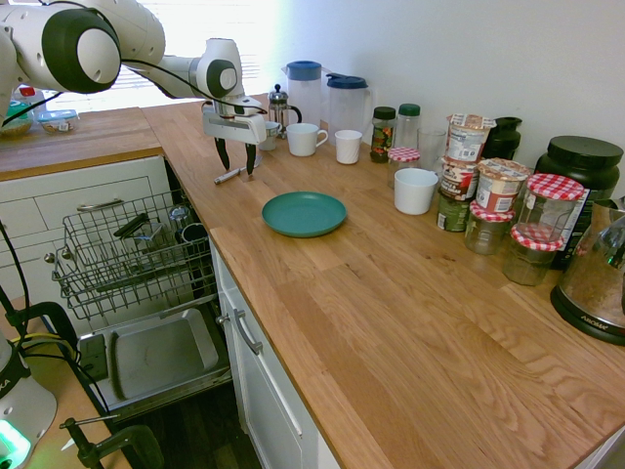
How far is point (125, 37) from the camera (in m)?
0.602
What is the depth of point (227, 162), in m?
1.114
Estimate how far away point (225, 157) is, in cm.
110.3
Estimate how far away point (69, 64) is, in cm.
48.0
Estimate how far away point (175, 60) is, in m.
0.871
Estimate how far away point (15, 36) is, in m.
0.482
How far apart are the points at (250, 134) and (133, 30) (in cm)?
41.5
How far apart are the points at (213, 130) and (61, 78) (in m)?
0.576
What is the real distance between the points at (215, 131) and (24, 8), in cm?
57.8
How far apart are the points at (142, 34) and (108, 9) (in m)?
0.064
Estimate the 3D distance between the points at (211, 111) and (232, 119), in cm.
8.0
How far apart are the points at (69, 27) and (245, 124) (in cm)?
53.8
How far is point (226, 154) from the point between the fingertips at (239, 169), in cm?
5.7
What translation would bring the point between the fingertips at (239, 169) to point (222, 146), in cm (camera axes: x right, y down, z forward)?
-4.6, -6.3, -2.6
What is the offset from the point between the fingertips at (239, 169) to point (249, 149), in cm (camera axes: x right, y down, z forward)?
4.2, -4.3, -7.7
